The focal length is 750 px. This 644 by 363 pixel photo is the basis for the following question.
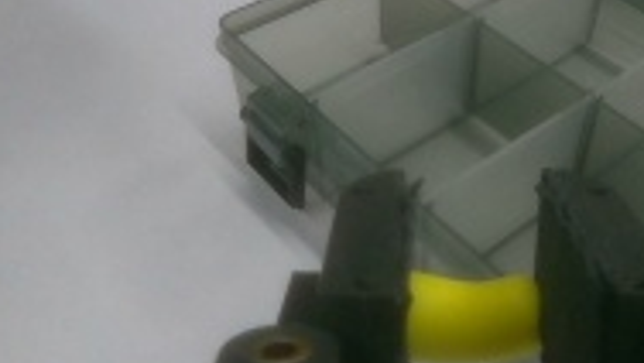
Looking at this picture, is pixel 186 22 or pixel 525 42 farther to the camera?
pixel 186 22

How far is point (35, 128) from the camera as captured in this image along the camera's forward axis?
27.3 cm

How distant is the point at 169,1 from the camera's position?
0.320 metres

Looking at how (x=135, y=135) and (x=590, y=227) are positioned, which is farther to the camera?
(x=135, y=135)

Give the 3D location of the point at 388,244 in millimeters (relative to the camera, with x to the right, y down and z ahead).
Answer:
(7, 7, 81)

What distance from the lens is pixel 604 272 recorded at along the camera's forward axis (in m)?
0.073

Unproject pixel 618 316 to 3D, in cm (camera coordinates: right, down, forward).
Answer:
(2.9, 1.3, 7.0)

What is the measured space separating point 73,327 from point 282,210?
0.068 metres

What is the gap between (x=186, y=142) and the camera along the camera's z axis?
0.262 meters

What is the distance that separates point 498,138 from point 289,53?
0.075 meters

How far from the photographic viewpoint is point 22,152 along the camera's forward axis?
0.871 ft

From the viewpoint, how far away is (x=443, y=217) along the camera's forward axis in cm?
18.6

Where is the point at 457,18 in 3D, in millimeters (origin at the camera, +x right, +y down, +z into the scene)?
(43, -52, 233)

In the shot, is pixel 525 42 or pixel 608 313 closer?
pixel 608 313

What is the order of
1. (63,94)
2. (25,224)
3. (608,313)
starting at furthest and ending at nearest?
(63,94)
(25,224)
(608,313)

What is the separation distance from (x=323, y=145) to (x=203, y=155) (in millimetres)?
66

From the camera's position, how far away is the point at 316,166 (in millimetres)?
216

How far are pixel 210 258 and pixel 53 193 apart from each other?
0.061m

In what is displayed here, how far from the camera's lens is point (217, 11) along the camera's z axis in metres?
0.311

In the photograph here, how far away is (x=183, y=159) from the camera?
25.6cm

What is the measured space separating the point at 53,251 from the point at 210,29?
11.4cm

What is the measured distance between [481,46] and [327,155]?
0.065m

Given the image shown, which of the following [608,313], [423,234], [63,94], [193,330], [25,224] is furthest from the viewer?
[63,94]
